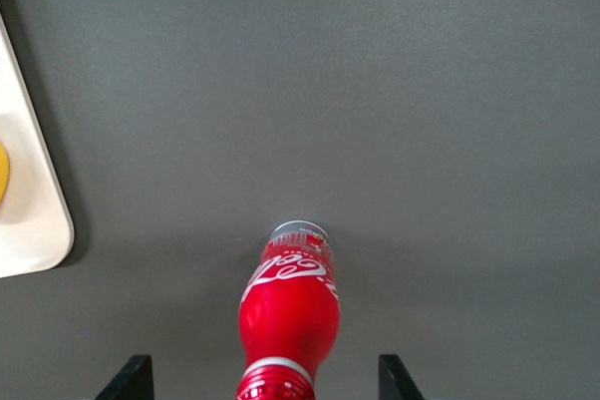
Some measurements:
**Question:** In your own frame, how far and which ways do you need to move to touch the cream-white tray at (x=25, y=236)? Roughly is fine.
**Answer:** The move is 0.19 m to the left, 0.03 m up and 0.14 m forward.

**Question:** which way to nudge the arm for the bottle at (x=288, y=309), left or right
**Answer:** The answer is right.

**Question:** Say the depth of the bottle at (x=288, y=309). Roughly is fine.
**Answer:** Its depth is about 0.16 m.

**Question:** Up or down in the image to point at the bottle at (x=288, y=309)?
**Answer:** Up.

